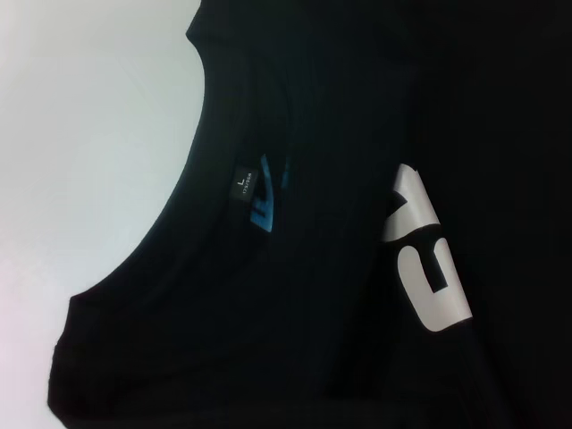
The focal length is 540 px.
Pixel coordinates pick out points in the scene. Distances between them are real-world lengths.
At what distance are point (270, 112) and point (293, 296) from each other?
0.096 meters

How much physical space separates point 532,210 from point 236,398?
0.149m

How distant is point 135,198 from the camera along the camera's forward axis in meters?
0.275

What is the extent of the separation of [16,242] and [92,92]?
91mm

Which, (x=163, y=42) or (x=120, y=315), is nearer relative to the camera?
(x=120, y=315)

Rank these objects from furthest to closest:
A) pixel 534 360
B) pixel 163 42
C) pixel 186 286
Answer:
pixel 163 42 > pixel 186 286 > pixel 534 360

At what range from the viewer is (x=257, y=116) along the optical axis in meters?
0.275

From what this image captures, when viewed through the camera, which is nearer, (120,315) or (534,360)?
(534,360)

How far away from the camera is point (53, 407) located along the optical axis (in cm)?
24.5

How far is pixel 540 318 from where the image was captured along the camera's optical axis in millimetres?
218

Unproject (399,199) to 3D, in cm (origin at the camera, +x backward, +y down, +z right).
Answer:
(-22.1, -0.7, 4.4)

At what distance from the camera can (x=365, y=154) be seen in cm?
25.5

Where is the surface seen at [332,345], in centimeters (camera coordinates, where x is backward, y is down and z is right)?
(-22.7, 5.4, 1.7)

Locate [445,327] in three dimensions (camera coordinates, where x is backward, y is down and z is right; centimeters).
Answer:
(-20.2, 4.1, 5.7)

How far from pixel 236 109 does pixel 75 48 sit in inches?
4.50

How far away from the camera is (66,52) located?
0.320 m

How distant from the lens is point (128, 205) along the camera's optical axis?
0.275 metres

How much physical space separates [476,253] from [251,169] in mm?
111

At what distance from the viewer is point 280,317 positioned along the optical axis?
9.26 inches

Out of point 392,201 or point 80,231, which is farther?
point 80,231

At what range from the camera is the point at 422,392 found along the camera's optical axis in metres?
0.216

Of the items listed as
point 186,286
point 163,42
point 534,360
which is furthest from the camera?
point 163,42

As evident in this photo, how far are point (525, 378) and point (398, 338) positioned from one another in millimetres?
49
